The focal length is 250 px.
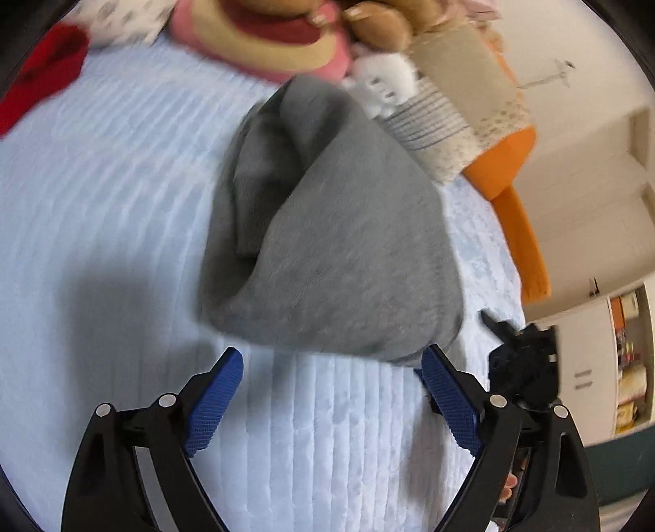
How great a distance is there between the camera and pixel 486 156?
2.032 feet

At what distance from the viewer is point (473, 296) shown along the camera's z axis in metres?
0.392

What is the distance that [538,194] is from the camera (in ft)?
4.121

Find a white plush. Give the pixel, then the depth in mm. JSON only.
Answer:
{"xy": [385, 86], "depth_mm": 345}

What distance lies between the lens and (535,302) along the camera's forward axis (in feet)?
2.153

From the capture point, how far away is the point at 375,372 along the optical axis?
0.727 feet

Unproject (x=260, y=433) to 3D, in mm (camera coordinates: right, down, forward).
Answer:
(-46, 102, 143)

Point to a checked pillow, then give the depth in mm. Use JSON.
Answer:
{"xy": [455, 102], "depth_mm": 378}

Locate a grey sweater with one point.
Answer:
(336, 254)

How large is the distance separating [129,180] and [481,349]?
1.590 feet

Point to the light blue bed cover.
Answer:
(102, 213)

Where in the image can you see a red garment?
(41, 82)

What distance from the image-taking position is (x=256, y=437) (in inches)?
5.52

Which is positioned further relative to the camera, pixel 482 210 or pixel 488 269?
pixel 482 210

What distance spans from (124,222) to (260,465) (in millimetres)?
189

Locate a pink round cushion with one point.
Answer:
[262, 45]

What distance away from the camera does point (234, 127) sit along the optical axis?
214 mm

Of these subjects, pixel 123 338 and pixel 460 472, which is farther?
pixel 460 472

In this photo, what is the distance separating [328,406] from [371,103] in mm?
489

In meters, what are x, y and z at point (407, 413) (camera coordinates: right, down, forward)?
(0.082, 0.138, 0.230)

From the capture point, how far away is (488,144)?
0.454m

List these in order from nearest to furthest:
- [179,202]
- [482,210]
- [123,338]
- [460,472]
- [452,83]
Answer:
[123,338], [179,202], [460,472], [452,83], [482,210]

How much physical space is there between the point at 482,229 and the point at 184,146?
2.498 feet
